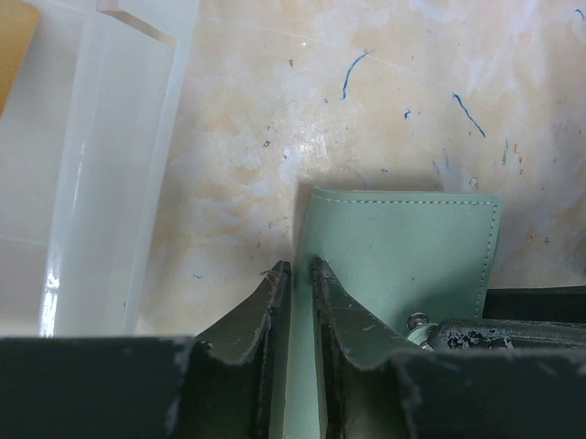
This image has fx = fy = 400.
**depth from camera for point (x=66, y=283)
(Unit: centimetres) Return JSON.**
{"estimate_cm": 13.3}

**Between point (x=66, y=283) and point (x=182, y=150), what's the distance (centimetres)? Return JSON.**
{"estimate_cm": 6.0}

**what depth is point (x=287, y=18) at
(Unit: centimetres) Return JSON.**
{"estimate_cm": 13.2}

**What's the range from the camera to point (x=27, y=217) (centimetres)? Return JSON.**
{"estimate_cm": 12.3}

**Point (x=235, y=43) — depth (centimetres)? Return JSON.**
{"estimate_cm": 13.0}

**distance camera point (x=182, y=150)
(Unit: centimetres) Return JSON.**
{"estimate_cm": 13.3}

